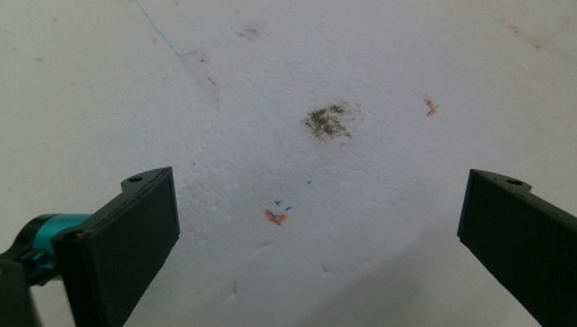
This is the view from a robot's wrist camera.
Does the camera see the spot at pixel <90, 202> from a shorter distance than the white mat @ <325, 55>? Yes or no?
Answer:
Yes.
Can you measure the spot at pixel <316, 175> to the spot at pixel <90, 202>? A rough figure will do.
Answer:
About 4 inches.
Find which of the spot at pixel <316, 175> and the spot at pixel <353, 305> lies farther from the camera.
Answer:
The spot at pixel <316, 175>.
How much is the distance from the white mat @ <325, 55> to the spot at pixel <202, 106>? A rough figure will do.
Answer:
About 3 inches.
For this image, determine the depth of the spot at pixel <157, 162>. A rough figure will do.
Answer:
About 5 inches.
